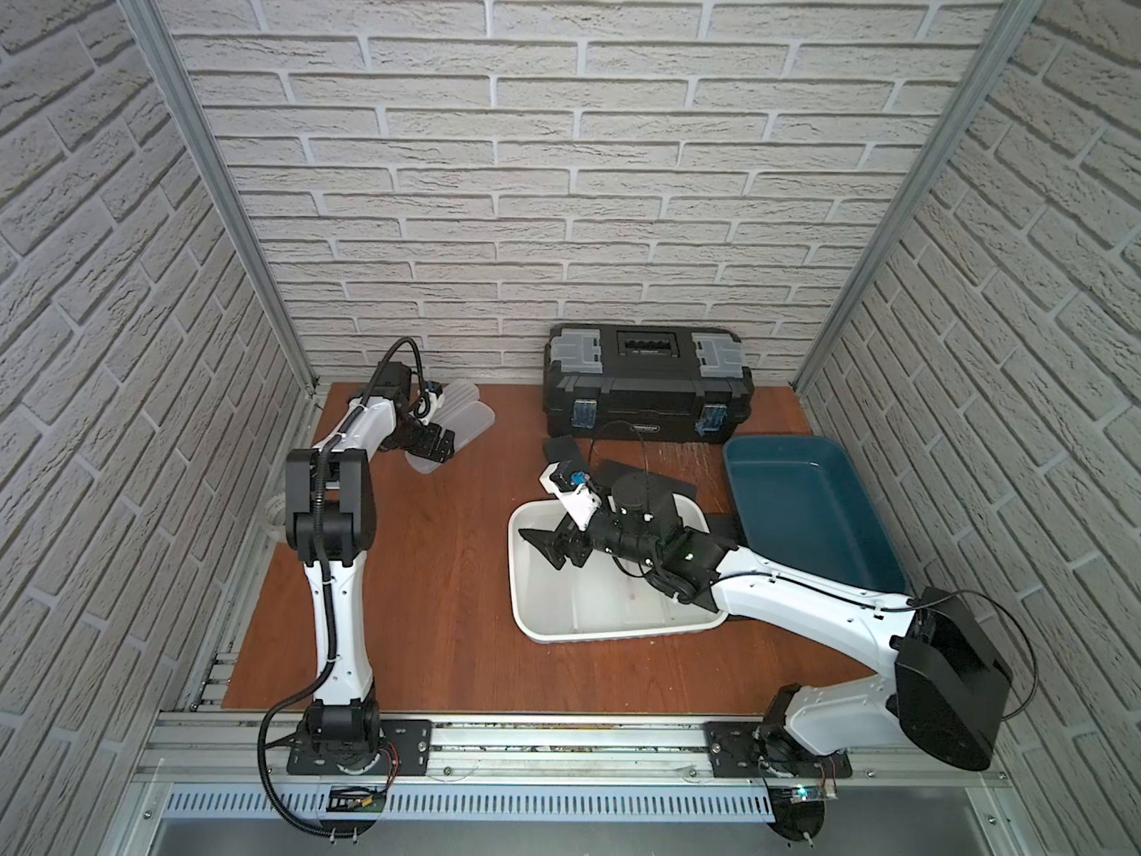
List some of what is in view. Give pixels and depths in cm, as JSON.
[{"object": "aluminium base rail", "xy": [476, 770], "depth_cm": 74.4}, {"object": "black plastic toolbox", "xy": [615, 381], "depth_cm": 99.6}, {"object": "teal plastic storage tray", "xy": [811, 510], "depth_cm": 105.0}]
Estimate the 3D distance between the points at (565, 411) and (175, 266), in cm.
69.4
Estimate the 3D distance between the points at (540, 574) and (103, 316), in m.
0.727
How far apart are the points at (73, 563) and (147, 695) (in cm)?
26.2
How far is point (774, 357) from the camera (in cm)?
122.6
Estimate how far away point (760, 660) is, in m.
0.843
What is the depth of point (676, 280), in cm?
106.7
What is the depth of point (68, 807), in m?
0.628
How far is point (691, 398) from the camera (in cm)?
99.8
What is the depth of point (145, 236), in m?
0.732
